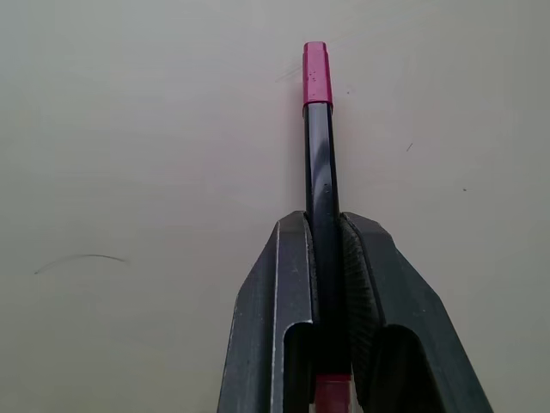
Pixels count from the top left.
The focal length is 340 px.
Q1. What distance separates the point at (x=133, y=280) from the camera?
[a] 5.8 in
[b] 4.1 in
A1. b

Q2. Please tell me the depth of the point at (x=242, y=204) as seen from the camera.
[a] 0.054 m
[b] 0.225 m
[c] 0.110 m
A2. c

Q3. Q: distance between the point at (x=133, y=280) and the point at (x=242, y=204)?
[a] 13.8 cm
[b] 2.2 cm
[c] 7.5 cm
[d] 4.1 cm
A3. d

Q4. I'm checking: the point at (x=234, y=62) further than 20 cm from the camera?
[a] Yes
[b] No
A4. b

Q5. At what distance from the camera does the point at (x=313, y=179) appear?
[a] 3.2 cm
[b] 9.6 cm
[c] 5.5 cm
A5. b

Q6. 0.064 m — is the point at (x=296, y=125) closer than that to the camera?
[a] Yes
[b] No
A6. b

